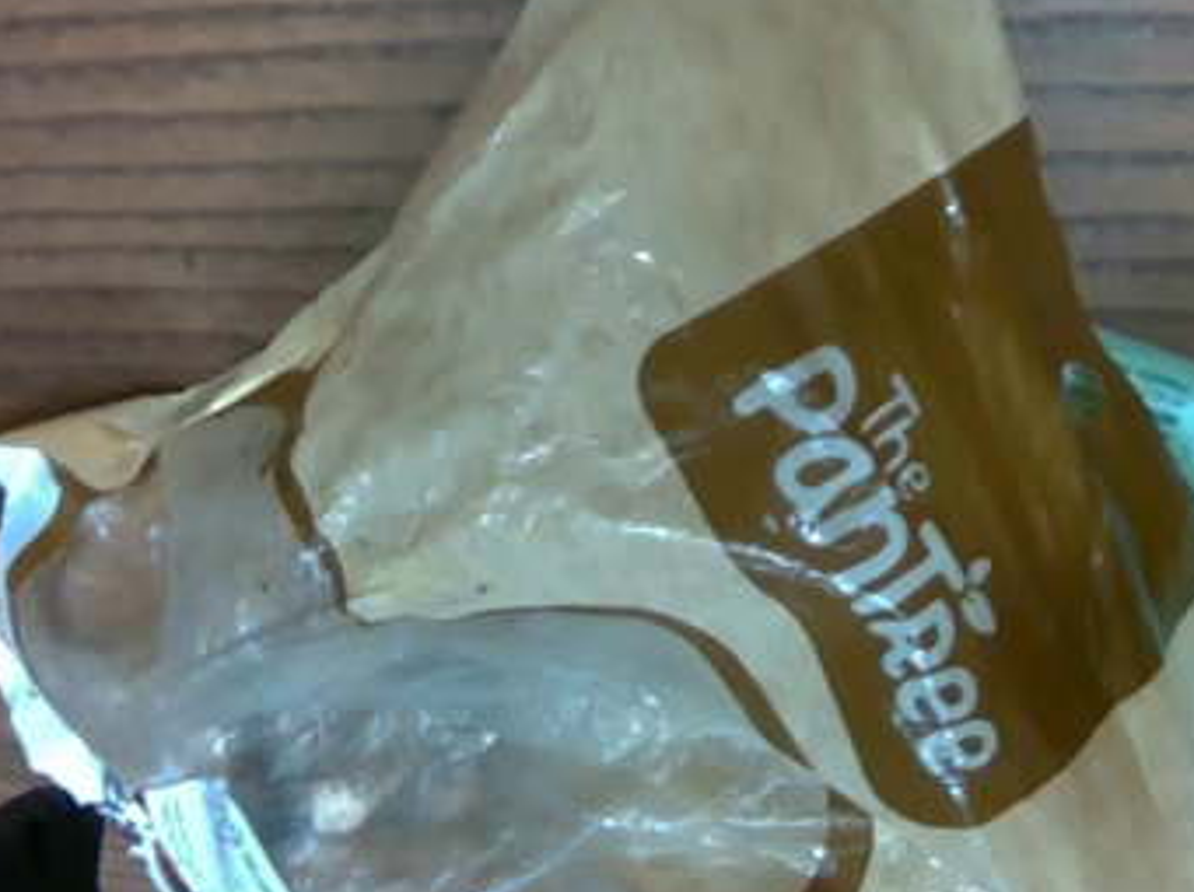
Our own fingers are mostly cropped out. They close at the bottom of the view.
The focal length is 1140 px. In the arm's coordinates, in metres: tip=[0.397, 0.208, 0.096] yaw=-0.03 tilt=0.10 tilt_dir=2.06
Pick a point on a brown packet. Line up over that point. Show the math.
Brown packet: at (646, 596)
Where the gripper would land: (719, 612)
Error right in the picture ≈ -0.008 m
Error up in the picture ≈ 0.002 m
Picture right, in the arm's axes = (cos(yaw), sin(yaw)) = (cos(-0.03), sin(-0.03)) = (1.000, -0.030)
Picture up, in the arm's axes = (-sin(yaw), cos(yaw)) = (0.030, 1.000)
Move = error right × picture right + error up × picture up = -0.008 × (1.000, -0.030) + 0.002 × (0.030, 1.000) = (-0.008, 0.002) m
New position = tip + move = (0.397, 0.208) + (-0.008, 0.002) = (0.389, 0.210) m
Distance to move = √((-0.008)² + 0.002²) = 0.008 m
Lined up before the move (within 0.02 m)? 0.008 < 0.02, so yes
